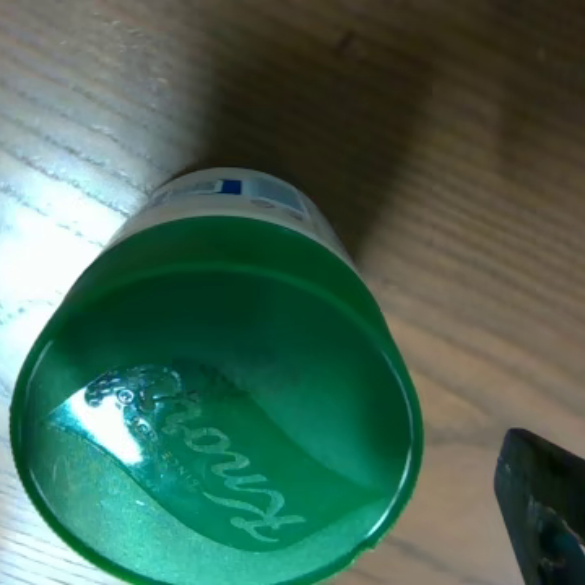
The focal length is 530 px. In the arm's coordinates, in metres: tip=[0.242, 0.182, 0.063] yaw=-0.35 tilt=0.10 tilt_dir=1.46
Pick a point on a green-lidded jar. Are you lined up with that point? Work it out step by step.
Green-lidded jar: at (218, 424)
Where the gripper would land: (218, 483)
Error right in the picture ~ 0.000 m
Error up in the picture ~ 0.018 m
Picture right, in the arm's axes = (cos(yaw), sin(yaw)) = (cos(-0.35), sin(-0.35)) = (0.939, -0.343)
Picture up, in the arm's axes = (-sin(yaw), cos(yaw)) = (0.343, 0.939)
Move = error right * picture right + error up * picture up = 0.000 * (0.939, -0.343) + 0.018 * (0.343, 0.939) = (0.006, 0.017) m
Goal = tip + move = (0.242, 0.182) + (0.006, 0.017) = (0.248, 0.199) m
Length of the move = sqrt(0.006**2 + 0.017**2) = 0.018 m
Lined up (within 0.02 m)? 0.018 < 0.02, so yes
